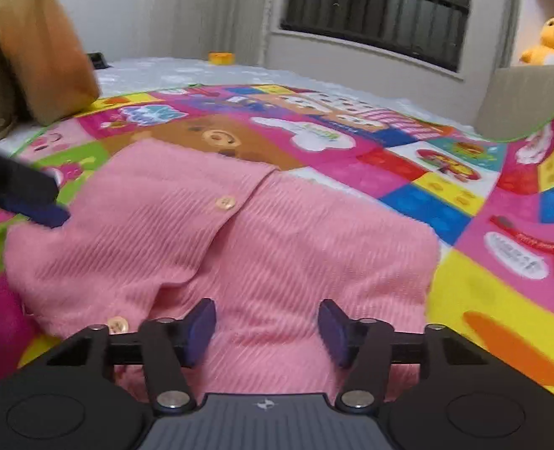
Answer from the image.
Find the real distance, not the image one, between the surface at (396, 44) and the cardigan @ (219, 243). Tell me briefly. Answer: 240.2 centimeters
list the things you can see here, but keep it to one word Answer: clothing
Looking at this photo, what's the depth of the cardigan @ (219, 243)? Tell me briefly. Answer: Around 16.4 centimeters.
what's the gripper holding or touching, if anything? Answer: maybe touching the pink fabric
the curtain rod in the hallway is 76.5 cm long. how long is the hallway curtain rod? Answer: the hallway curtain rod is 76.5 cm long.
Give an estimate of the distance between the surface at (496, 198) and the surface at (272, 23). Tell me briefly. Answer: Best guess: 236.7 centimeters.
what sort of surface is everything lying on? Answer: a colorful patterned cloth
